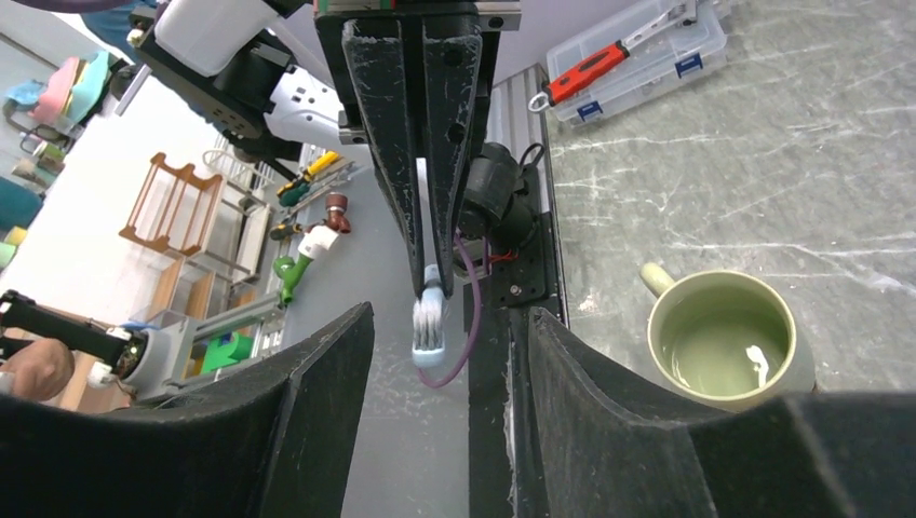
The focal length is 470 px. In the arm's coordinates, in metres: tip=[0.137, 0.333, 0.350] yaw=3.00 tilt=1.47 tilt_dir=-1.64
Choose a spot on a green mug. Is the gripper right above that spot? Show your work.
Green mug: at (732, 356)
Where the gripper would land: (448, 315)
Error right in the image ≈ 0.058 m
Error up in the image ≈ 0.074 m (as if seen from straight overhead; perspective puts the point's pixel below the landing spot)
Image right, in the arm's axes = (cos(yaw), sin(yaw)) = (cos(3.00), sin(3.00)) = (-0.990, 0.141)
Image up, in the arm's axes = (-sin(yaw), cos(yaw)) = (-0.141, -0.990)
Move = error right * image right + error up * image up = 0.058 * (-0.990, 0.141) + 0.074 * (-0.141, -0.990) = (-0.068, -0.065) m
New position = tip + move = (0.137, 0.333) + (-0.068, -0.065) = (0.069, 0.268) m
Distance to move = sqrt((-0.068)^2 + (-0.065)^2) = 0.094 m
Lined up (within 0.02 m)? 0.094 >= 0.02, so no
